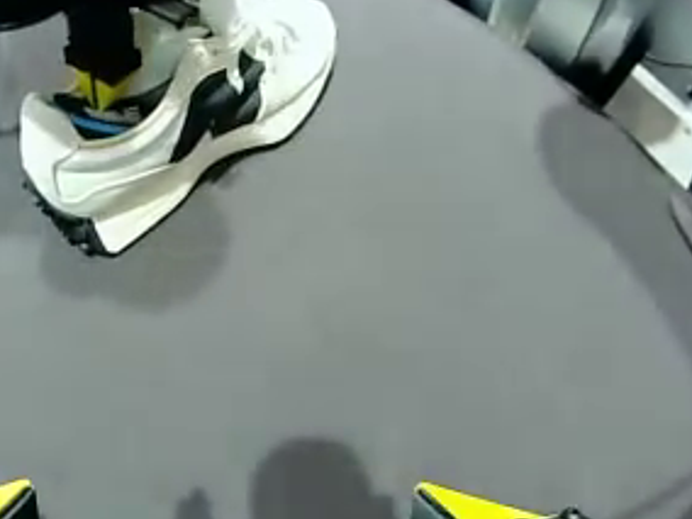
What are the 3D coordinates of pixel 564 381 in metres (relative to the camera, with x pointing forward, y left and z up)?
(0.339, -0.159, -0.082)

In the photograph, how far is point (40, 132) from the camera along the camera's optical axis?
257 mm

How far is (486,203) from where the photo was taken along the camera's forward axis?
40.1 cm

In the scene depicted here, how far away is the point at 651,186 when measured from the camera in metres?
0.45

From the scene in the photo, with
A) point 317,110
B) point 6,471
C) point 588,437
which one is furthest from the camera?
point 317,110

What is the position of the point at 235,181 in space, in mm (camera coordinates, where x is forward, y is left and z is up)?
(380, 82, 59)

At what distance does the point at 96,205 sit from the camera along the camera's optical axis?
302 mm

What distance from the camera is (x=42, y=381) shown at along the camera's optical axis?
28.8cm

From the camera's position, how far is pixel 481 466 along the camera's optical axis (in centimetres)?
30.4

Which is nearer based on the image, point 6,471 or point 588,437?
point 6,471

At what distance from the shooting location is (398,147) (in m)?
0.42

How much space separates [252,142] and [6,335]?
0.23 meters

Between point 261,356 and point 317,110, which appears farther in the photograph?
point 317,110

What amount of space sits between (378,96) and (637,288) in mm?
276

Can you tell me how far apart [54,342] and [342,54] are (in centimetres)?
35.5

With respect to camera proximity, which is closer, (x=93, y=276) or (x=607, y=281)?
(x=93, y=276)

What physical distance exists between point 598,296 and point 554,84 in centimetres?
23.8

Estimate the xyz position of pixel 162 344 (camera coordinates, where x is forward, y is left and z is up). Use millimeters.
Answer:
(314, 118, -54)

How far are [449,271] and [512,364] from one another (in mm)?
79

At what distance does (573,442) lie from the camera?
12.57 inches

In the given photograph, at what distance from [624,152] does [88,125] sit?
47.5 cm

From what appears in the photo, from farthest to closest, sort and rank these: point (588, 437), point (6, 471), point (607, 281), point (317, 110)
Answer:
point (317, 110), point (607, 281), point (588, 437), point (6, 471)

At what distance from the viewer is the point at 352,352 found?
0.33 metres
